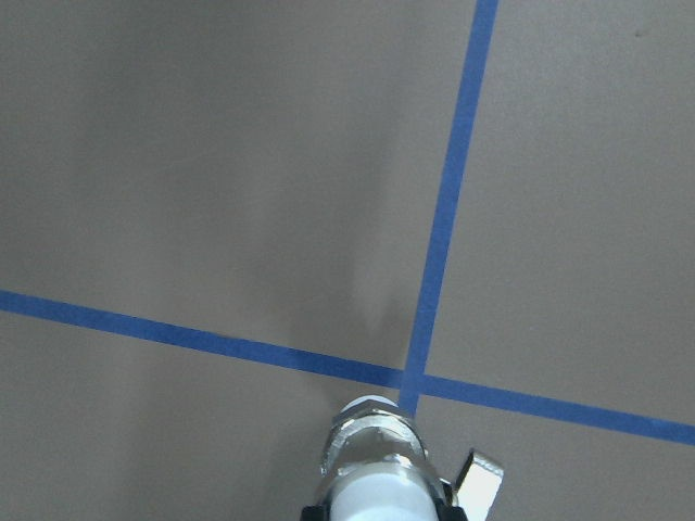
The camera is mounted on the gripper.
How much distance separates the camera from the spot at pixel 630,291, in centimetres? 24.9
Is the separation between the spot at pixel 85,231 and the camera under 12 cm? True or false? false
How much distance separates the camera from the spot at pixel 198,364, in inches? 9.9
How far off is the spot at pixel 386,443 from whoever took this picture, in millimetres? 173
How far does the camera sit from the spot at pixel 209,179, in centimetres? 24.5
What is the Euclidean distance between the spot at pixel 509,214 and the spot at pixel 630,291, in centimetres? 7.1
